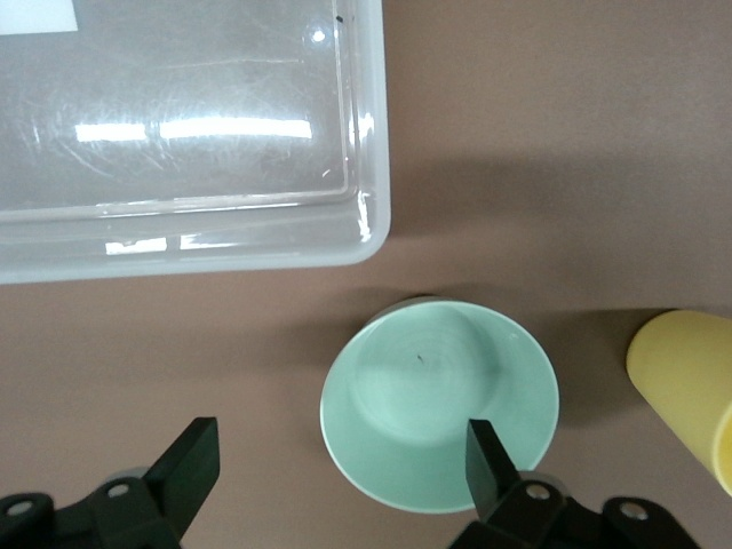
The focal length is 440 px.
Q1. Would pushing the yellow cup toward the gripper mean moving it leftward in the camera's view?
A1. yes

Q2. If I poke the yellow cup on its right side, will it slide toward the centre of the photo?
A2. yes

